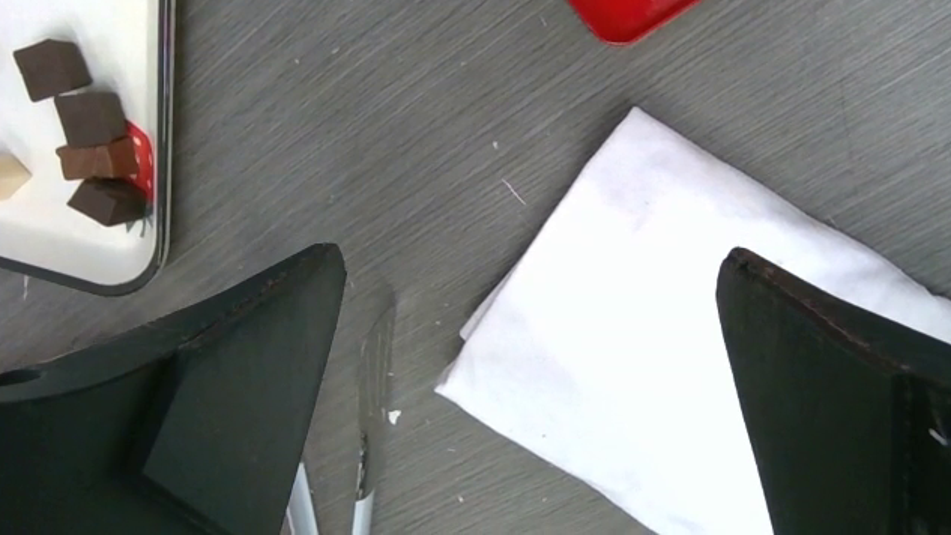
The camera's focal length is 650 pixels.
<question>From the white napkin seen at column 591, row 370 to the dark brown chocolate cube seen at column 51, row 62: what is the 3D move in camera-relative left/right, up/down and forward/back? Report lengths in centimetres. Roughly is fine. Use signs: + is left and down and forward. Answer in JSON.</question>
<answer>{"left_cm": 27, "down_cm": -15, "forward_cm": 1}</answer>
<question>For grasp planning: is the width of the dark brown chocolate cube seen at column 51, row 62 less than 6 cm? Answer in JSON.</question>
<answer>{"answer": true}</answer>
